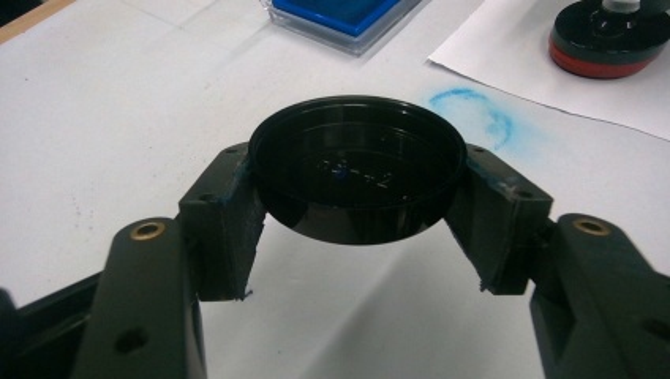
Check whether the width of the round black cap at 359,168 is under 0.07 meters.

Yes.

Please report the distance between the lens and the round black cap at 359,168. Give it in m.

From where the picture was taken, the round black cap at 359,168 is about 0.095 meters away.

